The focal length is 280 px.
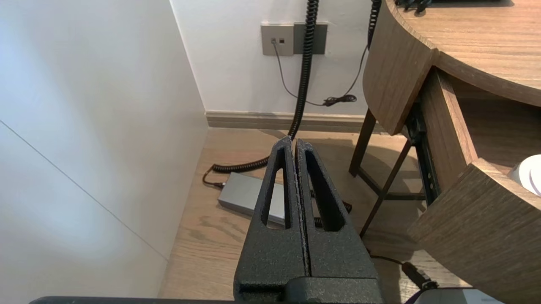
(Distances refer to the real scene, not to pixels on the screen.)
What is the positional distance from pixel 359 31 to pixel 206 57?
42.0cm

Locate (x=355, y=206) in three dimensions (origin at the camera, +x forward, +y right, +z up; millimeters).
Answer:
(804, 249, -151)

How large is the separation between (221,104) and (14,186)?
0.660 metres

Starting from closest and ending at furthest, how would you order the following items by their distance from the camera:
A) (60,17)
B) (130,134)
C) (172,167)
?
(60,17) → (130,134) → (172,167)

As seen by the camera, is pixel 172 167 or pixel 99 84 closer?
pixel 99 84

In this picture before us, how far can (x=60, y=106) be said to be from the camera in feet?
1.243

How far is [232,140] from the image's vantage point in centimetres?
96.7

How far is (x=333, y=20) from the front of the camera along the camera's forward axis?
0.666 meters

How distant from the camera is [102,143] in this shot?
0.466m

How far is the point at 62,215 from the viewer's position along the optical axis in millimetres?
390

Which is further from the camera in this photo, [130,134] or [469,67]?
[130,134]

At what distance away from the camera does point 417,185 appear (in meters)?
0.841

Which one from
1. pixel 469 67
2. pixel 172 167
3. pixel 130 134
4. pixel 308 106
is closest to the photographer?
pixel 469 67

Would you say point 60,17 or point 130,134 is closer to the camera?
point 60,17

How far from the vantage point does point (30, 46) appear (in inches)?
13.11

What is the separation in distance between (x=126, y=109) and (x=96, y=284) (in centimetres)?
31.5

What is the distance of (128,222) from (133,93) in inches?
10.22

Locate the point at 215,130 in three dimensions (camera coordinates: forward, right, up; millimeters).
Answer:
(998, -200, 90)

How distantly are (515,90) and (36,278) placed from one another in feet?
1.975

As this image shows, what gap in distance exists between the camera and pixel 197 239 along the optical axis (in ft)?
2.461

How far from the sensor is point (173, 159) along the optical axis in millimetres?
733

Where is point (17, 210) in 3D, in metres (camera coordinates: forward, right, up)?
(0.328, -0.306, -0.067)

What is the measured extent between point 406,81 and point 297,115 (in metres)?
0.496
